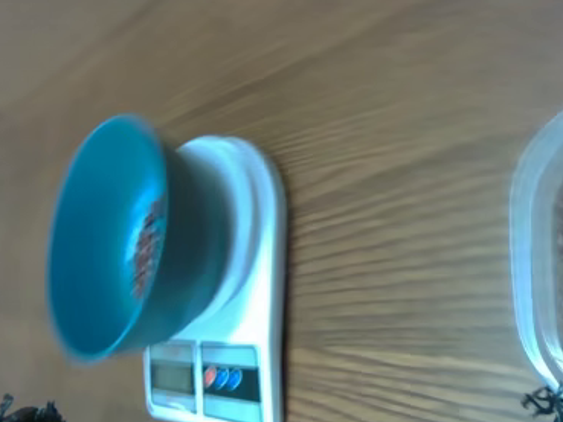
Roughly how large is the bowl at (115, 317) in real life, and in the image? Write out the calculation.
True span: about 14.2 cm
Edge pixels: (132, 350), (144, 122)
Apparent span = sqrt((144 - 132)^2 + (350 - 122)^2) = 228 px
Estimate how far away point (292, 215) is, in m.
0.36
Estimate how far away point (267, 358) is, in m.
0.33
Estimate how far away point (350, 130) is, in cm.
33.4
